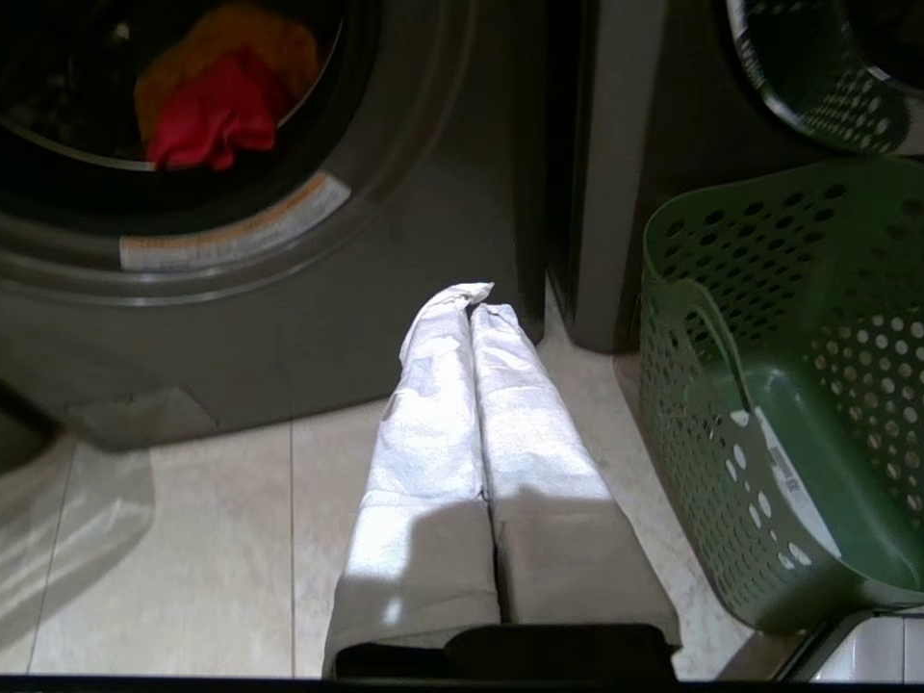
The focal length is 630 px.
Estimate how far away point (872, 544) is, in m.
0.68
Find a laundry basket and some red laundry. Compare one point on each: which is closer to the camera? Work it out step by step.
Laundry basket: at (853, 415), depth ≈ 71.6 cm
Red laundry: at (218, 115), depth ≈ 62.2 cm
Depths: 62.2 < 71.6
Closer to the camera: red laundry
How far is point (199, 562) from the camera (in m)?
0.79
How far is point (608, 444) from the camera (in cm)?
78.6
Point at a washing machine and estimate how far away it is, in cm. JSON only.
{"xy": [227, 339], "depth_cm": 70.6}
